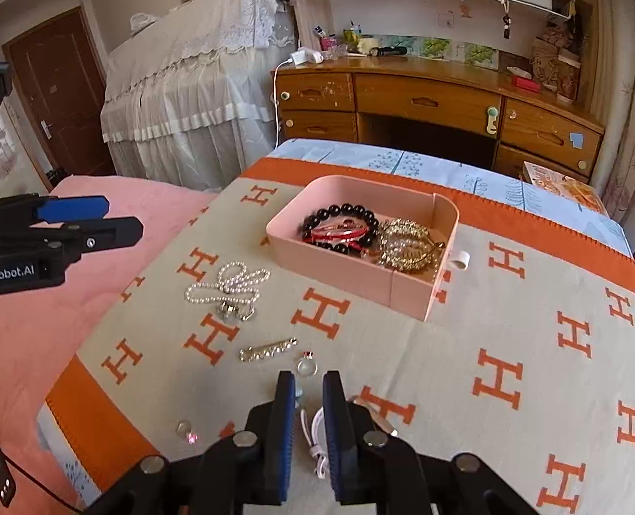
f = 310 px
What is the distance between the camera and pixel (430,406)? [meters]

Depth: 0.200 m.

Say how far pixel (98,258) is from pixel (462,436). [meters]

0.837 m

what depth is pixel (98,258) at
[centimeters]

Depth: 64.2 cm.

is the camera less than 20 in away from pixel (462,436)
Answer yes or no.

Yes

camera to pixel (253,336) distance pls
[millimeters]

268 mm.

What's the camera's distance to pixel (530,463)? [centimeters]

About 14.7 cm.

